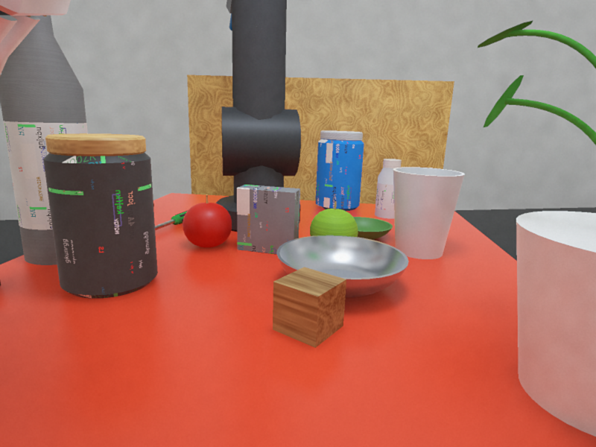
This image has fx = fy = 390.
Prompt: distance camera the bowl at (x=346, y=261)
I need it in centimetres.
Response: ~44 cm

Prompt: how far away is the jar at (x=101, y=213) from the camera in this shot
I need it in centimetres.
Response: ~33 cm

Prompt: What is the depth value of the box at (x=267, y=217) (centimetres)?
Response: ~47 cm

